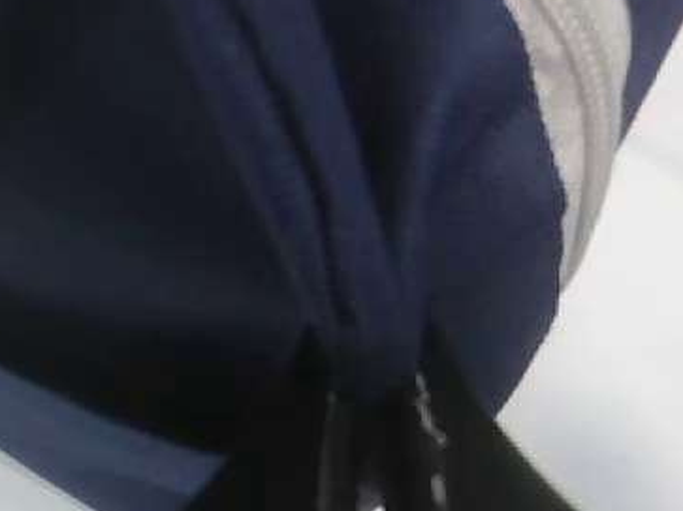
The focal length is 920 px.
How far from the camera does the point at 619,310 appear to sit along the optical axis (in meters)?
0.274

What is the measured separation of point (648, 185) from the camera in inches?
11.31

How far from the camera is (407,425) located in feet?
0.309

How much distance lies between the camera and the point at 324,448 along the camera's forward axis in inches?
3.51

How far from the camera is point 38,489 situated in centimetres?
23.2

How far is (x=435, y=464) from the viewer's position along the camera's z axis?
0.086m

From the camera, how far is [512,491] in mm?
82

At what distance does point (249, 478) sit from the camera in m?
0.085

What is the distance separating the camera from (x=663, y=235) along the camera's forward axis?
283mm
